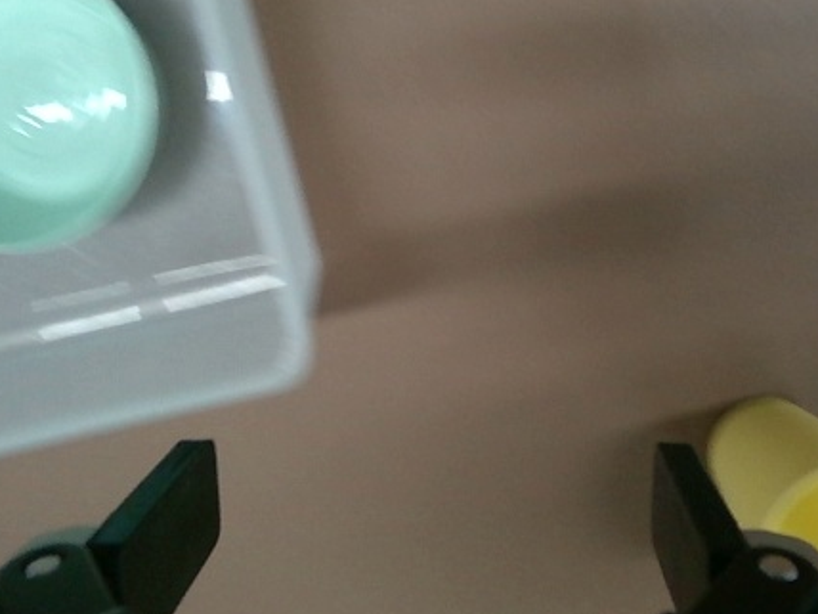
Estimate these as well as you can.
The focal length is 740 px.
Q: How far does the mint-green bowl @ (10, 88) sit from the gripper fingertips?
A: 278 mm
Q: Estimate the left/right move needed to align the gripper with the cup @ (792, 477).
A: right 138 mm
Q: would 300 mm of forward travel leave the gripper short of the cup @ (792, 477)
A: no
